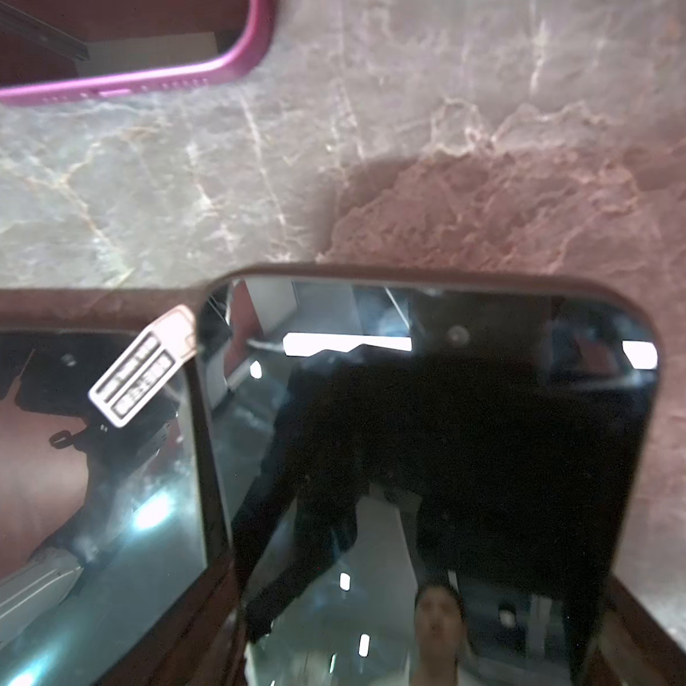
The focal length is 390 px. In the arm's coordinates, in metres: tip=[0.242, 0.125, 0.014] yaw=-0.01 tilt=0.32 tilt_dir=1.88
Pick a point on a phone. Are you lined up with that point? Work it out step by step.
Phone: at (22, 51)
Spot straight below the gripper: (396, 535)
Gap right in the picture ~ -0.077 m
Gap up in the picture ~ 0.106 m
Picture right, in the arm's axes = (cos(yaw), sin(yaw)) = (cos(-0.01), sin(-0.01)) = (1.000, -0.010)
Picture up, in the arm's axes = (-sin(yaw), cos(yaw)) = (0.010, 1.000)
Move = gap right * picture right + gap up * picture up = -0.077 * (1.000, -0.010) + 0.106 * (0.010, 1.000) = (-0.076, 0.107) m
New position = tip + move = (0.242, 0.125) + (-0.076, 0.107) = (0.166, 0.232) m
Distance to move = sqrt((-0.076)**2 + 0.107**2) = 0.131 m
Lined up (within 0.02 m)? 0.131 >= 0.02, so no
